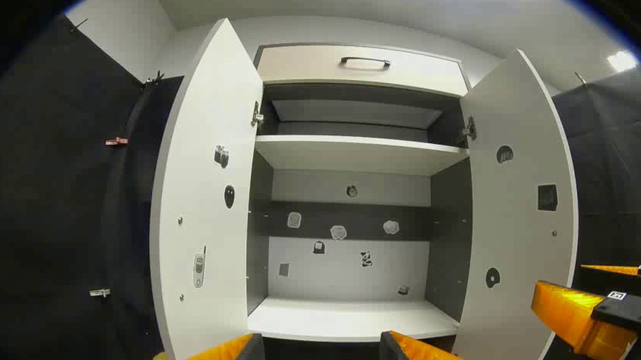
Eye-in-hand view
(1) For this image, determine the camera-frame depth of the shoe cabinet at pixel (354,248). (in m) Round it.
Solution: Approx. 0.70 m.
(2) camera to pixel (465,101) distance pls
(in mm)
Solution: Approx. 497 mm.
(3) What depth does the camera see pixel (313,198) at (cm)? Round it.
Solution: Approx. 74 cm.
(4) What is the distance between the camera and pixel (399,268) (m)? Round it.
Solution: Approx. 0.68 m.
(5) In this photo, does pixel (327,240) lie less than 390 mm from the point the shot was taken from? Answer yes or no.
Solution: No.
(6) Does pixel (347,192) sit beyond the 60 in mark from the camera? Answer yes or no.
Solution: No.
